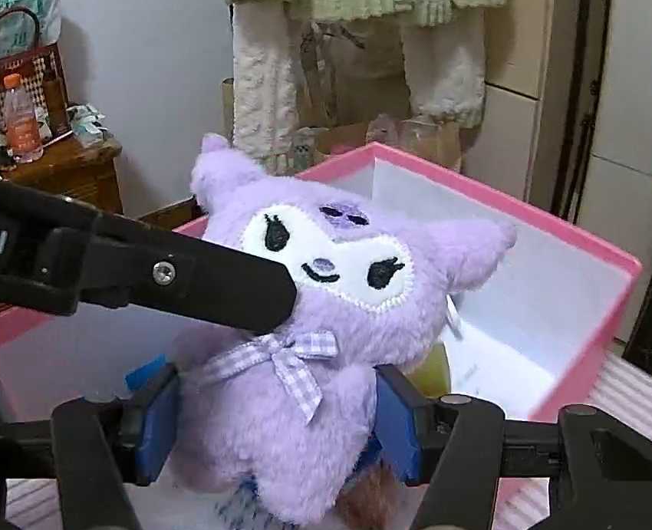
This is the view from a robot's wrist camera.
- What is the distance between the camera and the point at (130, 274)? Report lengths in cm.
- Approximately 10.7 centimetres.
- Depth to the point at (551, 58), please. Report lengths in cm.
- Approximately 110.9 centimetres.
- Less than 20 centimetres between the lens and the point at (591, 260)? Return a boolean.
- False
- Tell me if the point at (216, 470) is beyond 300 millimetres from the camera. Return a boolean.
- False
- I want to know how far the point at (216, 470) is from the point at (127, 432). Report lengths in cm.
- Approximately 5.0 centimetres.
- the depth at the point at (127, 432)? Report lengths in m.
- Approximately 0.098 metres.
